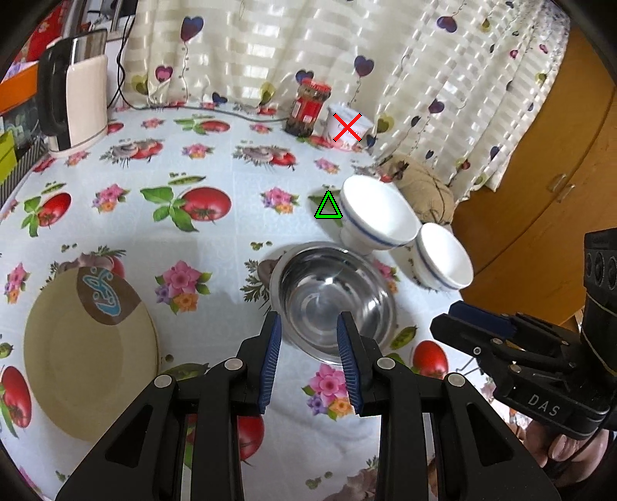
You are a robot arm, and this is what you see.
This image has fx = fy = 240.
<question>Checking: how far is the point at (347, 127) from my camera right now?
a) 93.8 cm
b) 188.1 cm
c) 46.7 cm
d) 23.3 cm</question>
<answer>c</answer>
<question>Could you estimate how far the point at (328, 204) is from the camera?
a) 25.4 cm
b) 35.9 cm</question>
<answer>b</answer>
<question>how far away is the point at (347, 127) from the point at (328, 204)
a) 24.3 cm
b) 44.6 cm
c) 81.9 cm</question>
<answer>a</answer>
